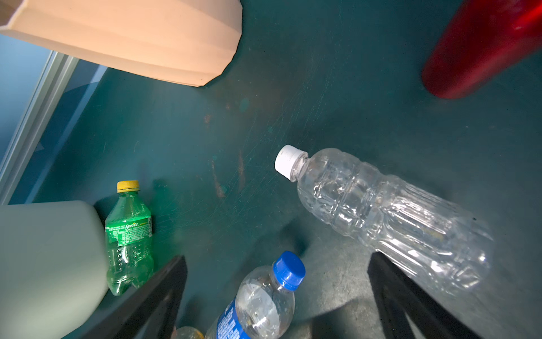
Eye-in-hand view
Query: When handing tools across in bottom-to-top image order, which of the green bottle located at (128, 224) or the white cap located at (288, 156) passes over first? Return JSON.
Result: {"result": "the green bottle"}
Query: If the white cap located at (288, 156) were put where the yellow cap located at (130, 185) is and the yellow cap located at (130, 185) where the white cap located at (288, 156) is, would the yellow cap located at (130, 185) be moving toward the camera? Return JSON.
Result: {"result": "yes"}
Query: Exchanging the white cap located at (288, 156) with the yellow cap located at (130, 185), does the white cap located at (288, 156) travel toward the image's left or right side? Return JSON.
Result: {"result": "left"}
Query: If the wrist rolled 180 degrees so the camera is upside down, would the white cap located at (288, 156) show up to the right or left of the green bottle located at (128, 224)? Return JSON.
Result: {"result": "left"}
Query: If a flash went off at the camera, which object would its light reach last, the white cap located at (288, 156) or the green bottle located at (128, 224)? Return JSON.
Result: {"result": "the green bottle"}
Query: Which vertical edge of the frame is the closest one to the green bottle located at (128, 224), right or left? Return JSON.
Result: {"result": "left"}
